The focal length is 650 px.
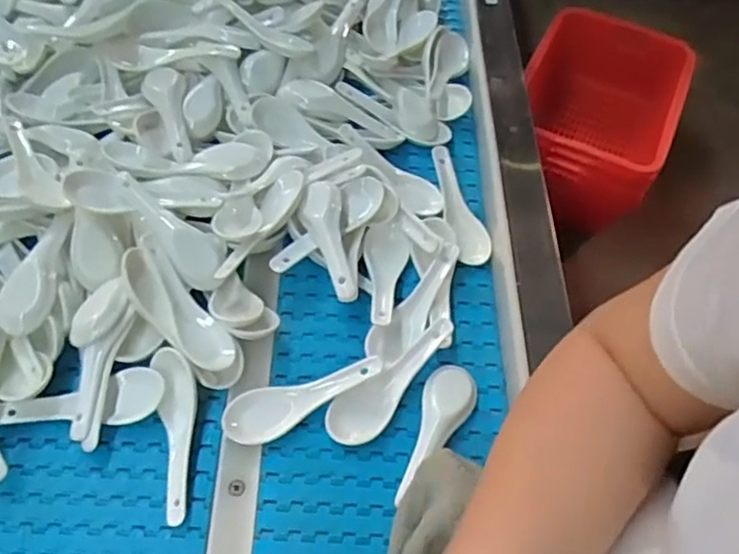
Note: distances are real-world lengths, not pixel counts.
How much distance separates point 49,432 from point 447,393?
297 millimetres

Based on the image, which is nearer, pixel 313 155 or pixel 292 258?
pixel 292 258

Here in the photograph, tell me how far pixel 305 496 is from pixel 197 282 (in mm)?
187

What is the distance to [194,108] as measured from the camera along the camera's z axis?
613 millimetres

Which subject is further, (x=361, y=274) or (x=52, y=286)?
(x=361, y=274)

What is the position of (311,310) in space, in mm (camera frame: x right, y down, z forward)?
(-49, 28, 549)

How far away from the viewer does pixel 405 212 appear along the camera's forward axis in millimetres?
571

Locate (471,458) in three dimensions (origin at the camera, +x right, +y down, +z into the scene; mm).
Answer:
(76, 135, 489)

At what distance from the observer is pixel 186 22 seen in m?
0.649

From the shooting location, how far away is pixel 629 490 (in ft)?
1.106

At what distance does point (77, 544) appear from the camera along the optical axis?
43.3cm

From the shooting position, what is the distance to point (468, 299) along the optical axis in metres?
0.570

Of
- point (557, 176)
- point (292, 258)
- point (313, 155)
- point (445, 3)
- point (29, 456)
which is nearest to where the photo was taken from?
point (29, 456)

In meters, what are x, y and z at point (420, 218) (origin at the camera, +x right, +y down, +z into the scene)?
(0.044, -0.051, 0.572)

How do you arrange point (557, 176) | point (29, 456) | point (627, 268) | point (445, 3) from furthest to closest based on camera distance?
point (627, 268), point (557, 176), point (445, 3), point (29, 456)

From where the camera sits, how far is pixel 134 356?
487mm

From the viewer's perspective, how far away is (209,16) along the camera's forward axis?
2.104ft

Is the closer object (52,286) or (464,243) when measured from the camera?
(52,286)

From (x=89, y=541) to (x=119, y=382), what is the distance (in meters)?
0.110

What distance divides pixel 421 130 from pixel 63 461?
0.433 metres

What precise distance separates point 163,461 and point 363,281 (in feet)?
0.709

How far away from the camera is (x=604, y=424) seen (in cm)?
33.8

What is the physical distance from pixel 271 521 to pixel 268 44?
0.443m
